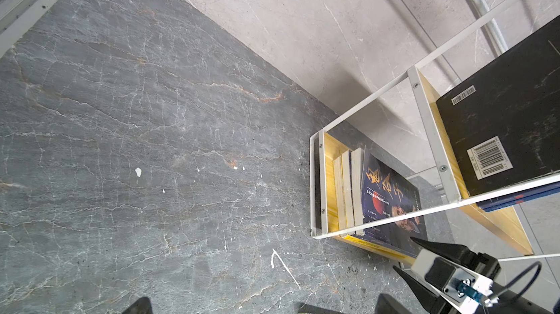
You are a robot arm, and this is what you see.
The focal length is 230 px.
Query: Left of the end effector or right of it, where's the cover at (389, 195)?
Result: Right.
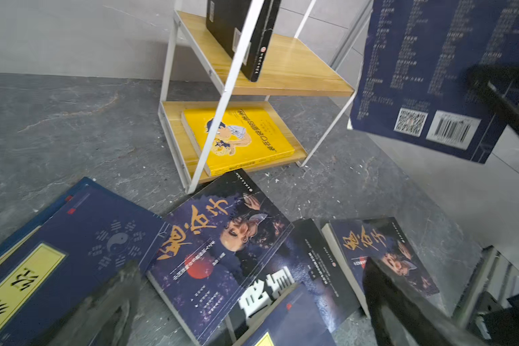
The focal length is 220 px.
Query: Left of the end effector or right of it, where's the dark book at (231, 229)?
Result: Left.
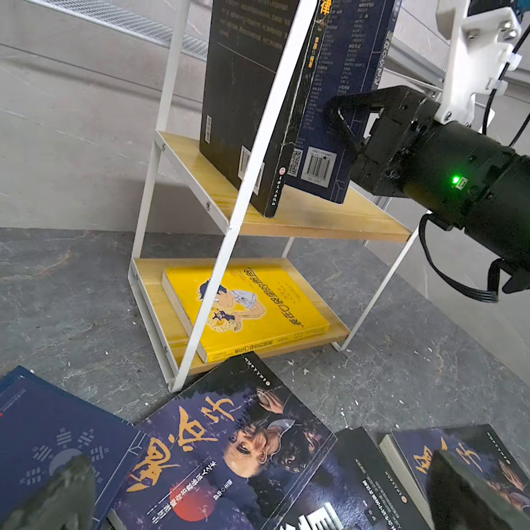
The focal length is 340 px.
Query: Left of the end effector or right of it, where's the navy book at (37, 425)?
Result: Left.
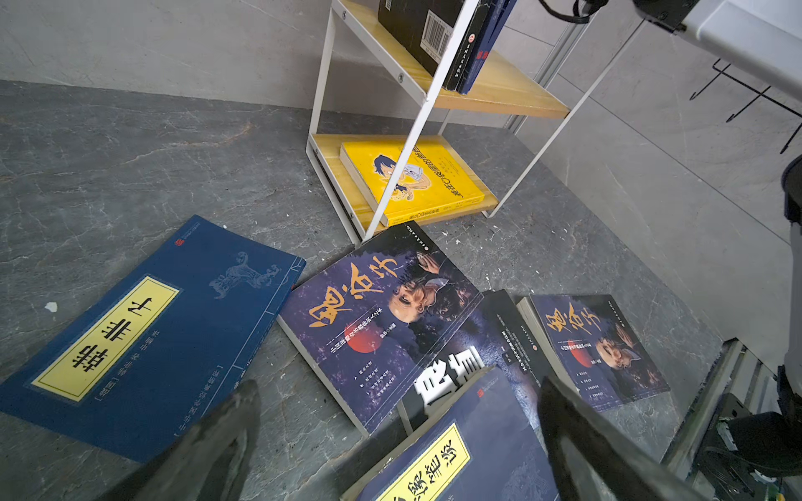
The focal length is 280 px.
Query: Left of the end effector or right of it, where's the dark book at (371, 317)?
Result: Left.
